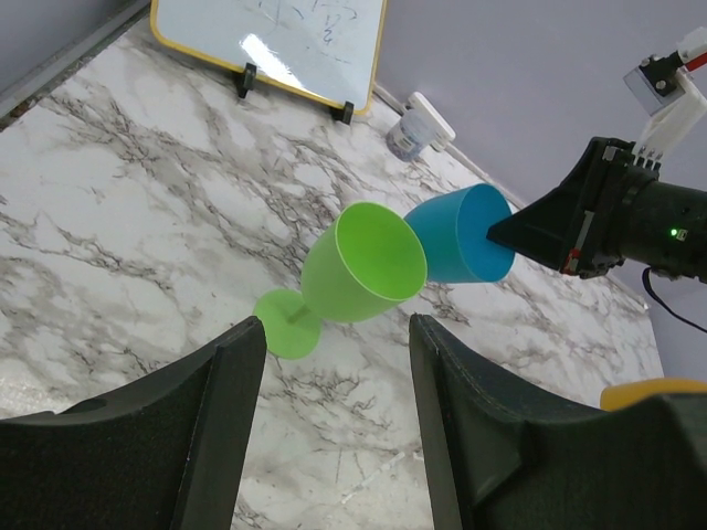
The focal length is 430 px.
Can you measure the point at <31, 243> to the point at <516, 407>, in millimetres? 396 millimeters.
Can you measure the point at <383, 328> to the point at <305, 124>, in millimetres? 297 millimeters.
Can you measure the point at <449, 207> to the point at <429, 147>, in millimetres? 424 millimeters.
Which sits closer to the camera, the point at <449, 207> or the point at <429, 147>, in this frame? The point at <449, 207>.
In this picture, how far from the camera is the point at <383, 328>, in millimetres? 512 millimeters.
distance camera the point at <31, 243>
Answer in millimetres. 341 millimeters.
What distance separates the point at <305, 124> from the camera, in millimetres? 589 millimeters.
